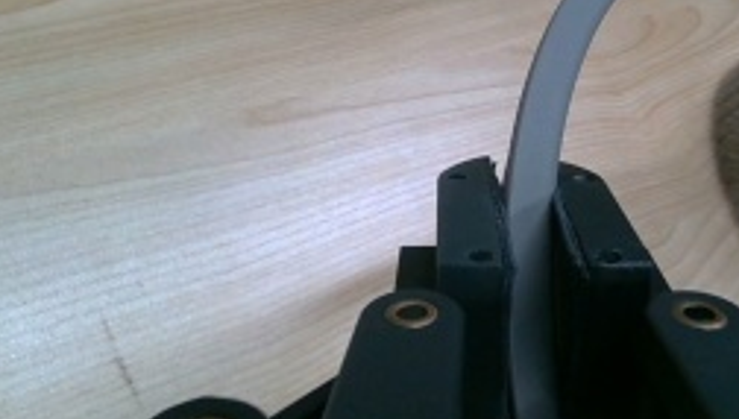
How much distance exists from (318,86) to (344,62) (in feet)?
0.050

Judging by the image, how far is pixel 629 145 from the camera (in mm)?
261

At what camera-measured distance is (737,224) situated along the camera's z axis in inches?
10.48

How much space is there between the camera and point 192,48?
207 mm

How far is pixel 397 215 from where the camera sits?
0.209m

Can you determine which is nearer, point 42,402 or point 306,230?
point 42,402

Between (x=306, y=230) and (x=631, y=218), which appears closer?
(x=306, y=230)

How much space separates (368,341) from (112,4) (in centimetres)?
17.3

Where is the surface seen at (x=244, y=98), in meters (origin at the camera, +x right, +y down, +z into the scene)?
(-0.038, -0.035, 0.207)

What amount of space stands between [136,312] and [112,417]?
2.5cm

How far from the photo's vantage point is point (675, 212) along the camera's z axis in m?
0.256

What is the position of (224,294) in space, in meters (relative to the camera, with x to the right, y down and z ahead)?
(-0.039, 0.023, 0.182)

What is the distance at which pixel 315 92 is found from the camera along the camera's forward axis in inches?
8.52

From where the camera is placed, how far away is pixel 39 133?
0.597 ft

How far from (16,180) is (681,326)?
0.547 ft

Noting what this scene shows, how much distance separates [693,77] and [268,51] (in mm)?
211

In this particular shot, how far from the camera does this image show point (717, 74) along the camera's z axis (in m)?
0.306

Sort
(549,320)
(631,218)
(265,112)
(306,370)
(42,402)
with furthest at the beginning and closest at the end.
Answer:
(631,218), (265,112), (306,370), (42,402), (549,320)

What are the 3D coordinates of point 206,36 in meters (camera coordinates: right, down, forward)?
(-0.051, -0.056, 0.210)

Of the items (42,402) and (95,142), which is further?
(95,142)

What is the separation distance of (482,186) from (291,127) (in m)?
0.121

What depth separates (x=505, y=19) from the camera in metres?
0.263

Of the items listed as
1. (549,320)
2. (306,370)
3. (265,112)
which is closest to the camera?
(549,320)
